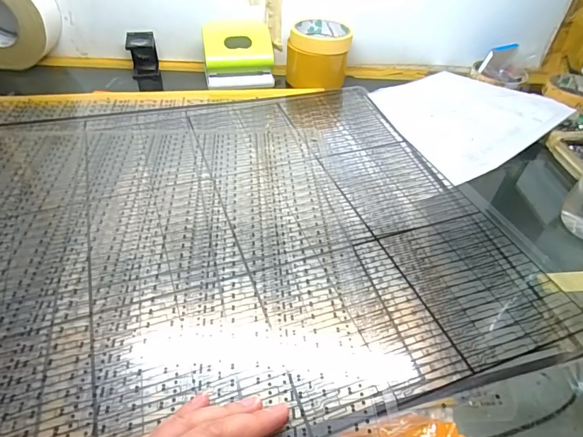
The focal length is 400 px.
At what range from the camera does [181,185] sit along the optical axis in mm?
410

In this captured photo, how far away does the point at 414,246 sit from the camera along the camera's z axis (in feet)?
1.190

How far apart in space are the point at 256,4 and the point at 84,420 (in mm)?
570

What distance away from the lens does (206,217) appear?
1.240 ft

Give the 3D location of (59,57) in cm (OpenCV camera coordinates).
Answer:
(-36.5, -25.4, 62.2)

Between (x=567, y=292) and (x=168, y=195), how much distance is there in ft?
1.227

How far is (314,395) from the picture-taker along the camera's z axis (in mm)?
259

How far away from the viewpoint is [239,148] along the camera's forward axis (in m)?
0.467

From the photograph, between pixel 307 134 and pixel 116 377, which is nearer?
pixel 116 377

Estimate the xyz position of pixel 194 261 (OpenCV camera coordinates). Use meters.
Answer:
(-0.082, 0.037, 0.336)

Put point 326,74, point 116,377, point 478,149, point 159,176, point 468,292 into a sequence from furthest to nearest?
point 326,74
point 478,149
point 159,176
point 468,292
point 116,377

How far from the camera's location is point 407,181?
437 mm

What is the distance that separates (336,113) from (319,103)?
0.110 ft

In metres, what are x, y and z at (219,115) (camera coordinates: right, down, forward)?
(-0.094, -0.135, 0.521)

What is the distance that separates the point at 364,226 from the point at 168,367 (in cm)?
21.0

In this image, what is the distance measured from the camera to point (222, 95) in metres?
0.565

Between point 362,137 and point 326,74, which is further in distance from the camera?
point 326,74

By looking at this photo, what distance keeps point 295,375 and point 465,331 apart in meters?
0.134

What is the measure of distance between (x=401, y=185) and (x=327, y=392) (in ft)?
0.810

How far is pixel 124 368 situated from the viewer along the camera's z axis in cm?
26.6

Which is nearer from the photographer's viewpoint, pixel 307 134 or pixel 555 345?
pixel 555 345

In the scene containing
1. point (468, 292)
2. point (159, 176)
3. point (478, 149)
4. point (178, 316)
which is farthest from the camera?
point (478, 149)

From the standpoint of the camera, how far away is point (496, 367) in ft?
0.925
